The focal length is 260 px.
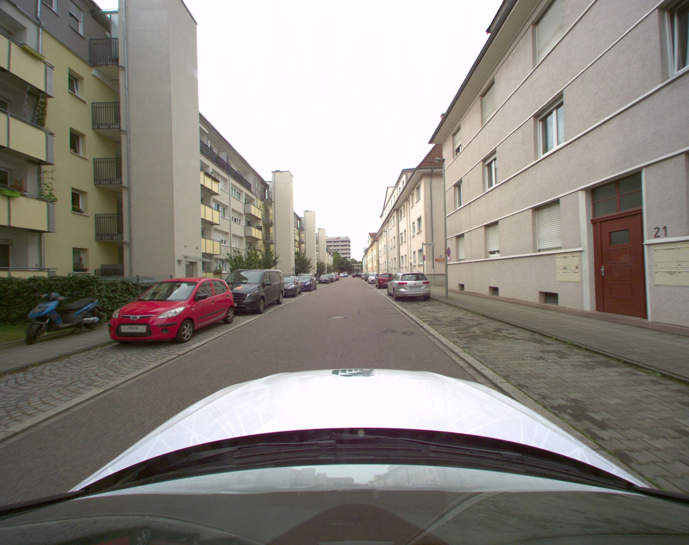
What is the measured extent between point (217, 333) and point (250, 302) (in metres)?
3.17

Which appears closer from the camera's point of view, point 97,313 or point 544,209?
point 97,313

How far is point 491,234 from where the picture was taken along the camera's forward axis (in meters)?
11.6

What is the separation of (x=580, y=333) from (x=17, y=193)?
17502 millimetres

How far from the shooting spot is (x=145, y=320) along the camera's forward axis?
5.65 metres

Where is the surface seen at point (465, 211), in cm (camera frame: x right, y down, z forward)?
(627, -319, 1394)

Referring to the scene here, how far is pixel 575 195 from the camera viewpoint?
702cm

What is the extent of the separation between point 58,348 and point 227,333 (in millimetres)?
3243

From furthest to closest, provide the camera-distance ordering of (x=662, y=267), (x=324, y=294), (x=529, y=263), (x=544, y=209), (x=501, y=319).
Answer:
(x=324, y=294)
(x=529, y=263)
(x=544, y=209)
(x=501, y=319)
(x=662, y=267)

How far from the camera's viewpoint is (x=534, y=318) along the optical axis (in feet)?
22.8

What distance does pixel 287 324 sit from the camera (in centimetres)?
789

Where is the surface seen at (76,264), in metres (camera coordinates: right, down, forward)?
(-12.95, -0.28, 12.23)

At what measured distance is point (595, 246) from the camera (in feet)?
22.1

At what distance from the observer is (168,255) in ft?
42.1

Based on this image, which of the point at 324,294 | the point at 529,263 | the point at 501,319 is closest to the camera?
the point at 501,319

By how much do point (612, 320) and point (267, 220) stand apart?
4033cm

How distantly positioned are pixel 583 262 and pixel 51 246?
1954 centimetres

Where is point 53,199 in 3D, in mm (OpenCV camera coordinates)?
(-12055, -2851, 10515)

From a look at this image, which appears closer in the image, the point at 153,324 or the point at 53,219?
the point at 153,324

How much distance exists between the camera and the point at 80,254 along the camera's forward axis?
494 inches

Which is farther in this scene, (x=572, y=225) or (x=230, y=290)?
(x=230, y=290)

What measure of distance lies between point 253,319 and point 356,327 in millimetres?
4369

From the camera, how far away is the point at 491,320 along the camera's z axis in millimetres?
7388
